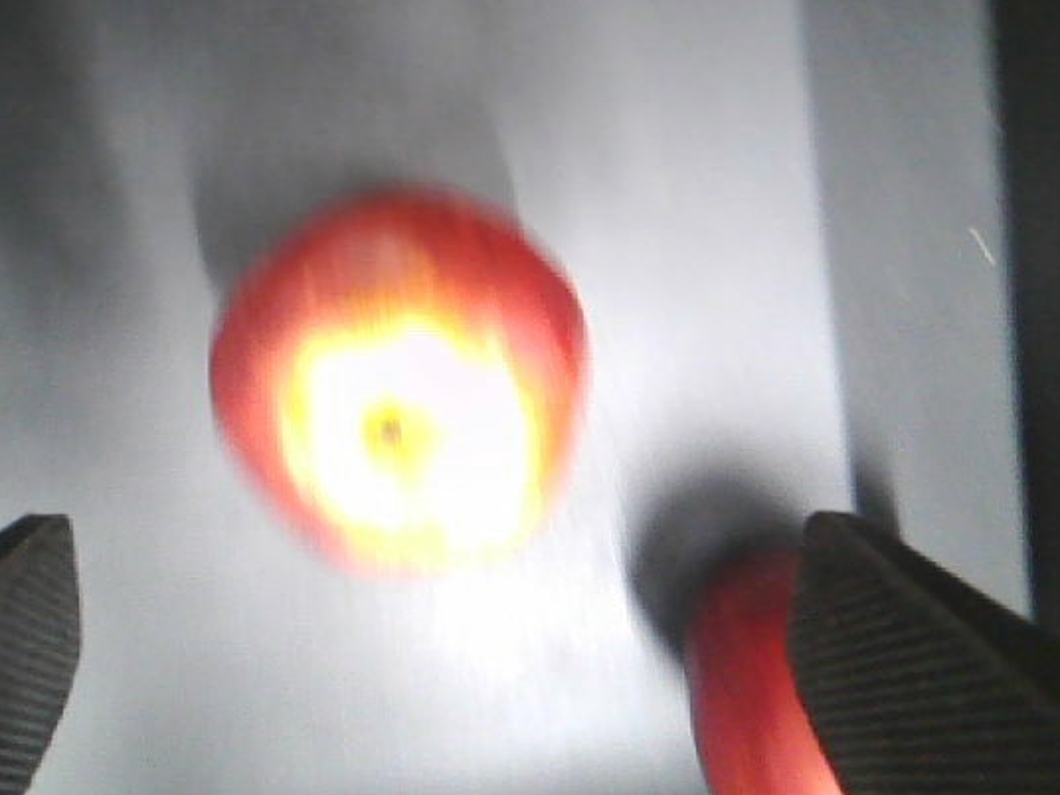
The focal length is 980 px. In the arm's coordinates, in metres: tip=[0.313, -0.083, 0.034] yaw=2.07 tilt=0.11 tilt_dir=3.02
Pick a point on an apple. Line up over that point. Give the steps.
Apple: pixel (396, 356)
Spot straight below the gripper: (414, 438)
Offset right in the image ≈ -0.004 m
Offset up in the image ≈ 0.014 m
Image right, in the arm's axes = (cos(yaw), sin(yaw)) = (cos(2.07), sin(2.07)) = (-0.479, 0.878)
Image up, in the arm's axes = (-sin(yaw), cos(yaw)) = (-0.878, -0.479)
Move = offset right × image right + offset up × image up = -0.004 × (-0.479, 0.878) + 0.014 × (-0.878, -0.479) = (-0.010, -0.010) m
New position = tip + move = (0.313, -0.083) + (-0.010, -0.010) = (0.303, -0.093) m
Distance to move = √((-0.010)² + (-0.010)²) = 0.014 m
Lined up before the move (within 0.02 m)? 0.014 < 0.02, so yes
